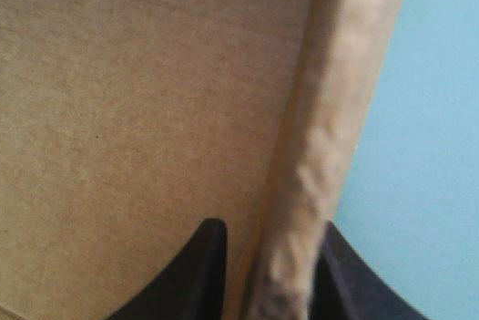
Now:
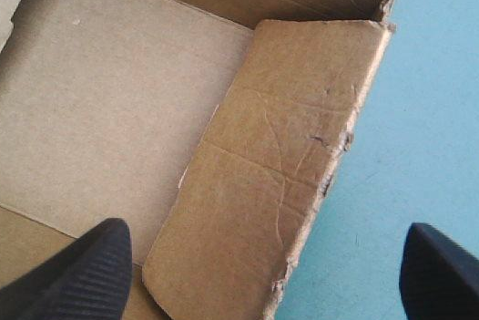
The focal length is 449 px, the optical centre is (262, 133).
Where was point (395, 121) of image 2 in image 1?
[392, 238]
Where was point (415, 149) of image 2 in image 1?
[416, 266]
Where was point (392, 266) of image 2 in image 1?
out of view
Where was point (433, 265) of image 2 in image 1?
on the gripper
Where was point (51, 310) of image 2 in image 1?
on the gripper
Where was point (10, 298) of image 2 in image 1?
on the gripper
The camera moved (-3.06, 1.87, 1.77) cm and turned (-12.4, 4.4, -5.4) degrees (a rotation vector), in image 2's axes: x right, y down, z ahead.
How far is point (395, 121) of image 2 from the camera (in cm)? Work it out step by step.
In image 1: (392, 238)
Lens distortion: small
Corrected for the turn = (392, 238) rotated by (12.4, -4.4, 5.4) degrees = (347, 148)
Disparity in x = 347 - 395 = -48 px
Pixels from centre = 347 - 262 = 85 px
Depth = (focal length * move right - pixels from centre * move ahead) / disparity = (449 * (-3.06) - 85 * 1.77) / (-48) = (-1373.94 - 150.45) / (-48) = -1524.39 / (-48) = 31.8 cm
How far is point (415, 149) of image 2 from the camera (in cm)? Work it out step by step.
In image 1: (416, 266)
Lens distortion: small
Corrected for the turn = (416, 266) rotated by (12.4, -4.4, 5.4) degrees = (365, 175)
Disparity in x = 365 - 415 = -50 px
Pixels from centre = 365 - 262 = 103 px
Depth = (focal length * move right - pixels from centre * move ahead) / disparity = (449 * (-3.06) - 103 * 1.77) / (-50) = (-1373.94 - 182.31) / (-50) = -1556.25 / (-50) = 31.1 cm
